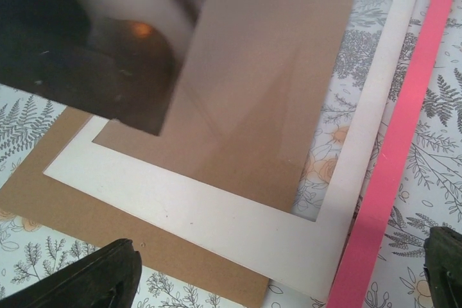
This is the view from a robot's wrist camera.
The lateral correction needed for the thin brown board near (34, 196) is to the left.
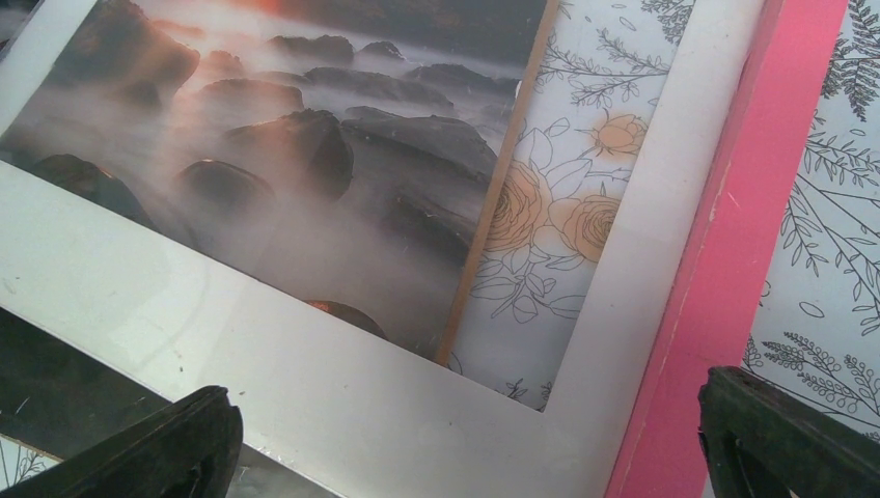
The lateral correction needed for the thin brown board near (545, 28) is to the right.
